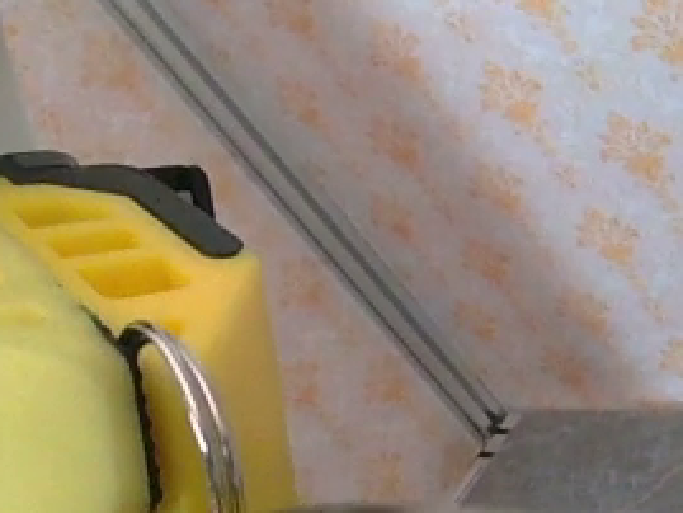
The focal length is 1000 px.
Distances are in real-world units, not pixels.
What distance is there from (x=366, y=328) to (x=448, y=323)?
0.077 metres

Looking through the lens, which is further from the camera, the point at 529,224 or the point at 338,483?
the point at 338,483

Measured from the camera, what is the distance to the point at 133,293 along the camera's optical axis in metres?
0.114

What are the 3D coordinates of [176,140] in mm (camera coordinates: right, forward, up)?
(-136, 873, 95)

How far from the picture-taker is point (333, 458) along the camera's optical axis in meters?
0.910

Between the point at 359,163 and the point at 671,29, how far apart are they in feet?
1.131

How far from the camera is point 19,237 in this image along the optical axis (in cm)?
11.9

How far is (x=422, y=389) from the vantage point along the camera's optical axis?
963mm

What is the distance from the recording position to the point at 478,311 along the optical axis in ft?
2.885

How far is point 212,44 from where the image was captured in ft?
2.827

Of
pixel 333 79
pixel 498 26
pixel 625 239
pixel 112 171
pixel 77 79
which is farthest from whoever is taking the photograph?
pixel 77 79

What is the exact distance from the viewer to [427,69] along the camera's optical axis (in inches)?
27.73

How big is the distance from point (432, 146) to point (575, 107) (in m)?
0.149

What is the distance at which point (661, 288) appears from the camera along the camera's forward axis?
694 millimetres

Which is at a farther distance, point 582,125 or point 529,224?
point 529,224

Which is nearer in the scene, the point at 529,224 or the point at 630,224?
the point at 630,224

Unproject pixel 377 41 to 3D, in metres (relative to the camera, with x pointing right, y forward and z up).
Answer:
(0.027, 0.721, 0.149)

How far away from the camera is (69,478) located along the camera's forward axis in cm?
8.6

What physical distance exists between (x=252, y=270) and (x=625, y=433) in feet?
2.351

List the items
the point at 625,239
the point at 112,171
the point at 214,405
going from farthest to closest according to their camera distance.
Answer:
the point at 625,239, the point at 112,171, the point at 214,405

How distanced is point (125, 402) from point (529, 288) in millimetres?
738

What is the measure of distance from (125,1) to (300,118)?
16.5 centimetres

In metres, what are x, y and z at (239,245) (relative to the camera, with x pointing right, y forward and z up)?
(-0.012, 0.121, 0.001)
